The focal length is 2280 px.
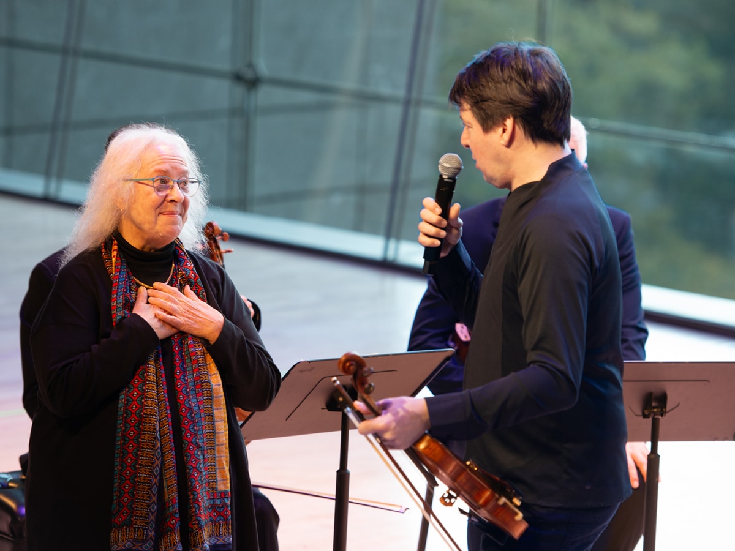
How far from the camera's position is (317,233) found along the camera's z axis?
17419 millimetres

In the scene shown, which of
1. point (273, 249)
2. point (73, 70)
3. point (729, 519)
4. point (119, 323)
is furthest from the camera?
point (73, 70)

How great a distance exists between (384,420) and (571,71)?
4435 cm

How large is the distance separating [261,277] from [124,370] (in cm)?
1034

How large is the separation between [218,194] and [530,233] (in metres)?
21.0

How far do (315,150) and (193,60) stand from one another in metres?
1.80

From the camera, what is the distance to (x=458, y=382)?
6162mm

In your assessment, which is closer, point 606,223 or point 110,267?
point 606,223

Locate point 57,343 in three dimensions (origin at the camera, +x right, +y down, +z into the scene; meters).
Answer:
(-0.63, 0.14, 4.64)

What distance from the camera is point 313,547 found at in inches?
286

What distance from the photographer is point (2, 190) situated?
64.4 ft

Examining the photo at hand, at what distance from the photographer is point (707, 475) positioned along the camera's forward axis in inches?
351

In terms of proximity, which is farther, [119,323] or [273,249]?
[273,249]

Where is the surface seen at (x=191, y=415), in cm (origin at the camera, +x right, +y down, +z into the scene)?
(-37, 29, 475)

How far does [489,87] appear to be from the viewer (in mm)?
4017

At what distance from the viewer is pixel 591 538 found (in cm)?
425

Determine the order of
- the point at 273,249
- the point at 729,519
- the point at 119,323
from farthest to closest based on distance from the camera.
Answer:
the point at 273,249 → the point at 729,519 → the point at 119,323

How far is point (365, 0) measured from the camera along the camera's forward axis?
94.7 feet

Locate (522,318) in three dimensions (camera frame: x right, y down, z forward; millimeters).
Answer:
(275, 75, 4037)

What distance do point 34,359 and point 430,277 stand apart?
45.0 inches

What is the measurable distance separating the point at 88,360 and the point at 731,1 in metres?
43.9

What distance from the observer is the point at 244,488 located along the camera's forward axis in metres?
5.01

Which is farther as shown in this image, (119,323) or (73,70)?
(73,70)
